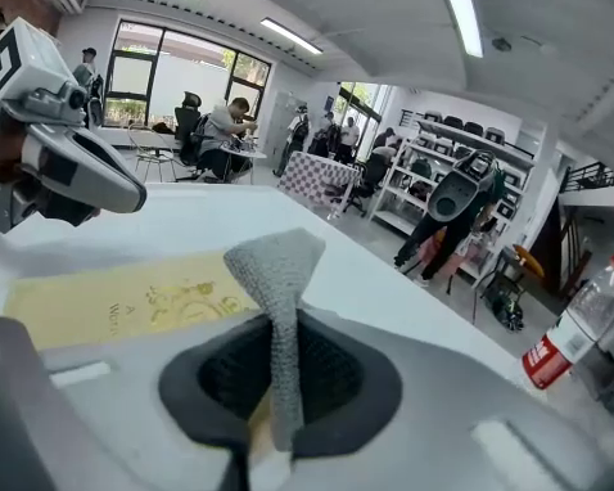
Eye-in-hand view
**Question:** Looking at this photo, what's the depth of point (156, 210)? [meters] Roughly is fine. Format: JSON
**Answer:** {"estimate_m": 0.28}

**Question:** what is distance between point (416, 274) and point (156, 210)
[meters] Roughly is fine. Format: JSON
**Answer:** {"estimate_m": 2.41}

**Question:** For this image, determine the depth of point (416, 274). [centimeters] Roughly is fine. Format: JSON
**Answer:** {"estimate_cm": 211}

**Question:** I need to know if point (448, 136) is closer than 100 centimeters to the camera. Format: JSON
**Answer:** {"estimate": false}

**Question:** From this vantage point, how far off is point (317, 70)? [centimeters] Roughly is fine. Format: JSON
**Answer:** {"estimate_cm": 405}

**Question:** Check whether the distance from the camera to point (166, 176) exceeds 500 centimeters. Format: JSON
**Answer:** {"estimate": false}

